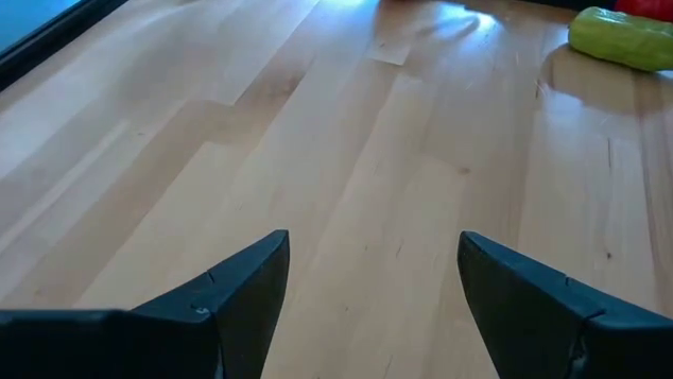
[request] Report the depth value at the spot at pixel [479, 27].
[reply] 41.9 cm
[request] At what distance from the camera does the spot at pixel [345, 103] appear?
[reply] 34.6 cm
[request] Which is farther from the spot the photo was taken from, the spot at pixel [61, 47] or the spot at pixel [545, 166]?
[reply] the spot at pixel [61, 47]
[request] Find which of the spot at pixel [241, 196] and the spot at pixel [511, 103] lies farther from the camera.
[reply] the spot at pixel [511, 103]
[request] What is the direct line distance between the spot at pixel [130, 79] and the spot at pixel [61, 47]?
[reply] 11.9 cm
